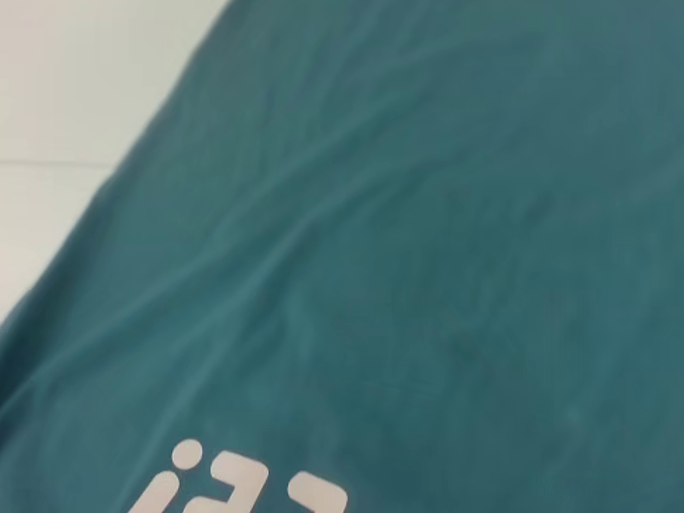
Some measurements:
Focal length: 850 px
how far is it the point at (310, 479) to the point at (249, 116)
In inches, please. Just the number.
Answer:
10.0
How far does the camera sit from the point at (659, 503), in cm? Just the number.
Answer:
27.5
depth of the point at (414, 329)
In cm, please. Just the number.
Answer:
36.3
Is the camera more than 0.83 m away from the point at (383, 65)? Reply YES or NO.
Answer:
NO.
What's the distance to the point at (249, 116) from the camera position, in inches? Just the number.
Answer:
20.4
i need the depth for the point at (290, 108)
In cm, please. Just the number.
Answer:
50.6
